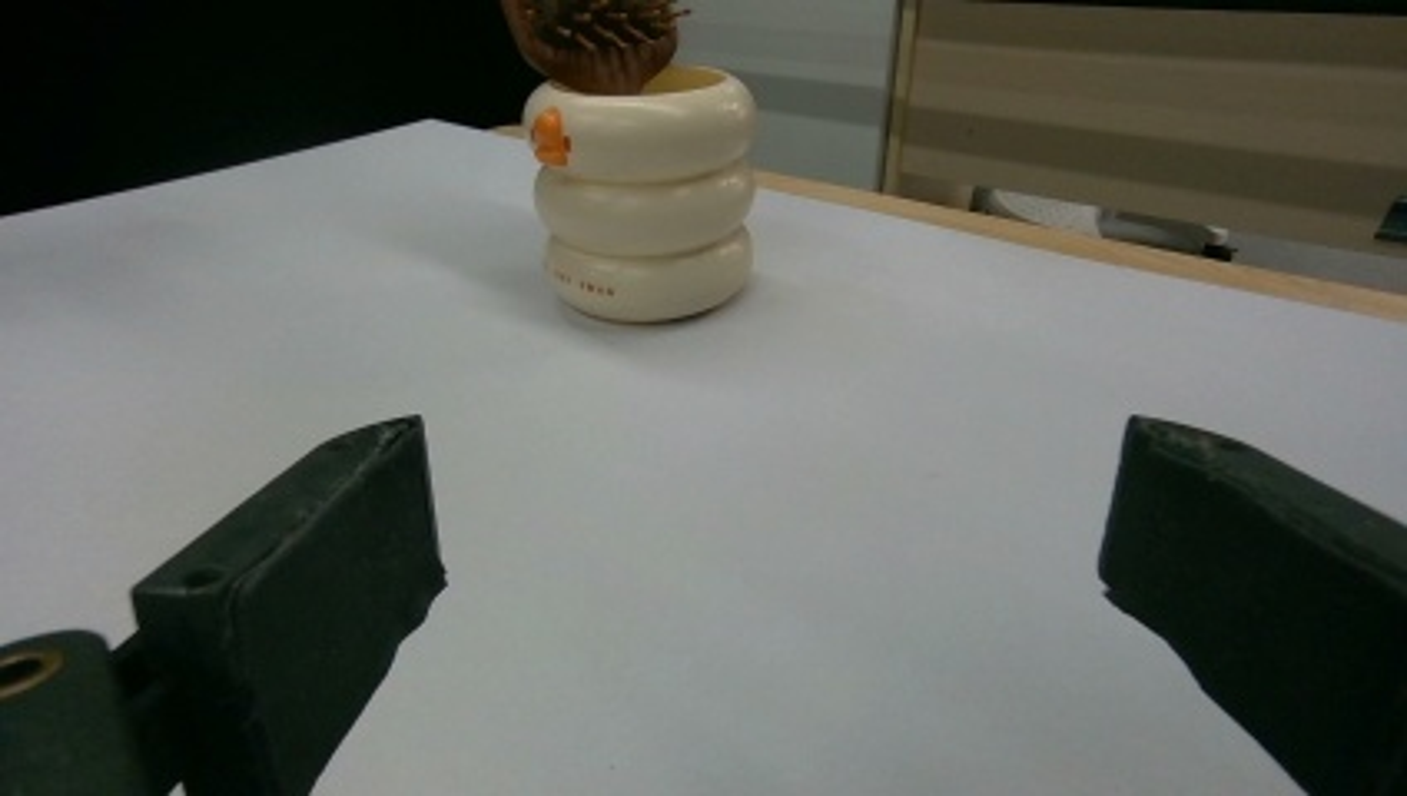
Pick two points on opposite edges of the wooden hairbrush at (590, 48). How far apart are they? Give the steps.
True span ≈ 6.9 cm
Endpoints: (519, 48), (675, 48)
Apparent span = 675 − 519 = 156 px
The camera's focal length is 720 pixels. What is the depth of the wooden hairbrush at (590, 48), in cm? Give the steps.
Depth = focal length × true span ÷ apparent span = 720 × 6.9 ÷ 156 = 31.8 cm
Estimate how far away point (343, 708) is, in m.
0.070
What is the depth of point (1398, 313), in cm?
36.3
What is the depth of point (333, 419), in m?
0.276
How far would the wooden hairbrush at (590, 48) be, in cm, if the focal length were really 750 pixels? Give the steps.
Depth = focal length × true span ÷ apparent span = 750 × 6.9 ÷ 156 = 33.2 cm
